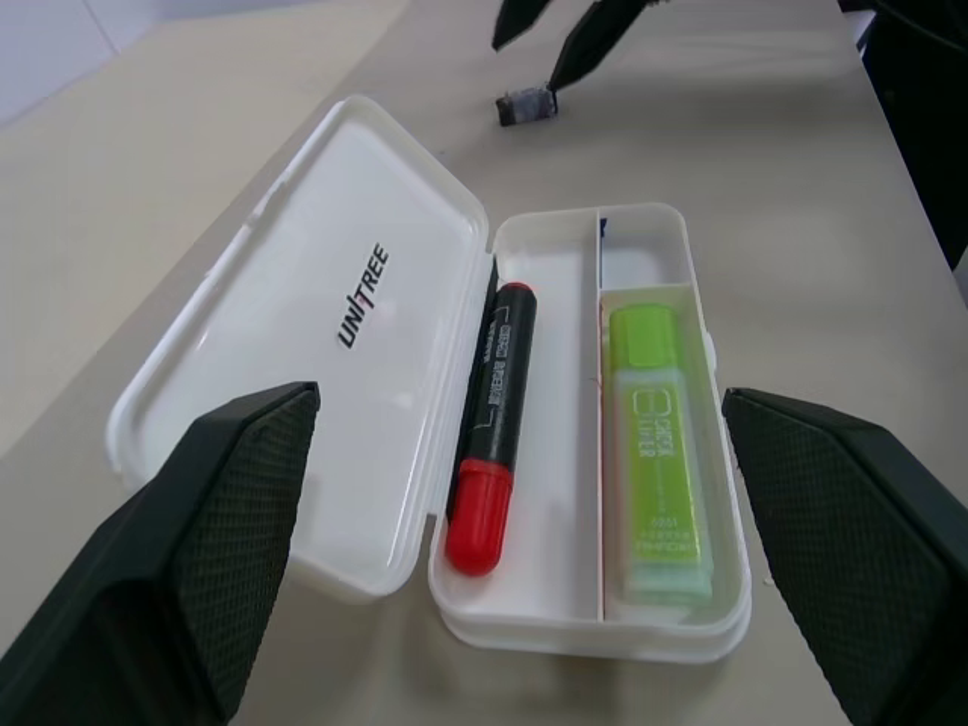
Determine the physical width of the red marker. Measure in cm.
1.6 centimetres
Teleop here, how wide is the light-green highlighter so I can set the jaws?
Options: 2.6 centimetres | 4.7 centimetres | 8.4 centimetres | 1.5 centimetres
2.6 centimetres
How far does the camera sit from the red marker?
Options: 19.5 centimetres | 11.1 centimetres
19.5 centimetres
